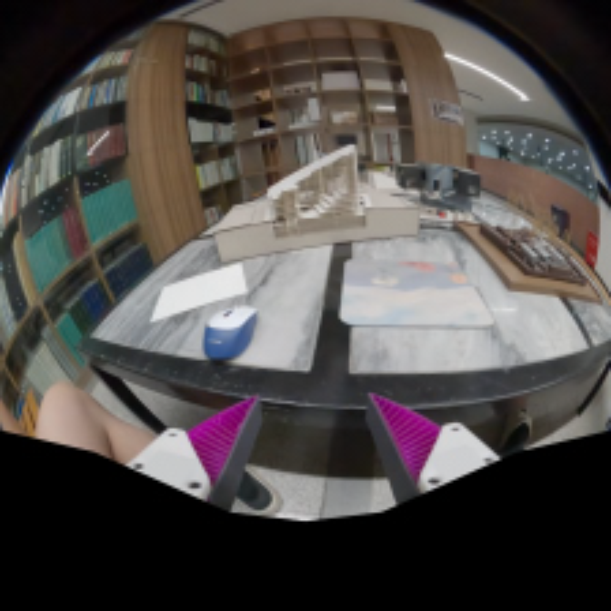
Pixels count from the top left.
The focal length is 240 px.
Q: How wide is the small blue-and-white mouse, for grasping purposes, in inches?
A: 2.6 inches
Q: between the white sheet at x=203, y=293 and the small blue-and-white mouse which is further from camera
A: The white sheet
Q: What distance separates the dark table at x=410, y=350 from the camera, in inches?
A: 11.2 inches
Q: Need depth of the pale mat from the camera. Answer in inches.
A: 16.0 inches
